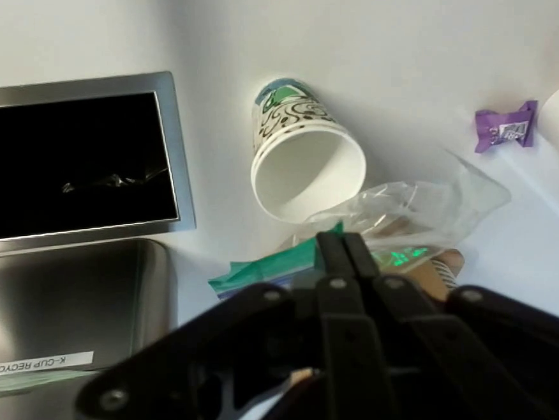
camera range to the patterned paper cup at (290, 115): 0.36 meters
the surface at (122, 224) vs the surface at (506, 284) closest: The surface at (122, 224)
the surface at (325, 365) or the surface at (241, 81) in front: The surface at (325, 365)
